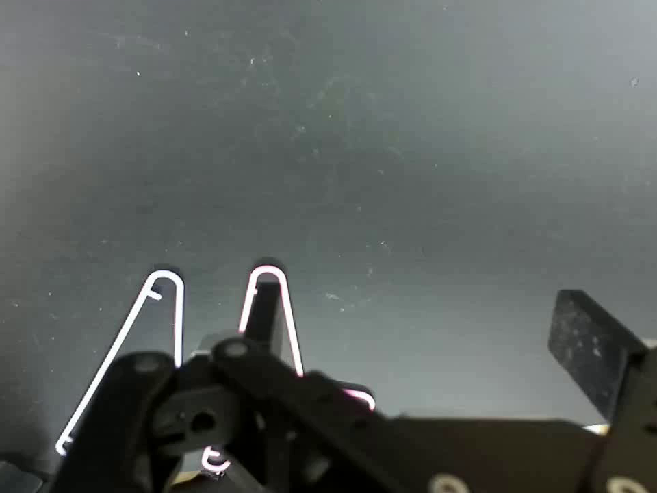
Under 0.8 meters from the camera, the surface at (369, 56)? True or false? True.
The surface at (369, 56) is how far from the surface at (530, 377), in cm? 46.3 centimeters.
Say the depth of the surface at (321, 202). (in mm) 512 millimeters.
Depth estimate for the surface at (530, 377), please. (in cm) 65.9 centimeters.
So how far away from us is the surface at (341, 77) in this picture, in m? 0.446 meters.
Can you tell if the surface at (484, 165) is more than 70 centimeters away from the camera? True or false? False.
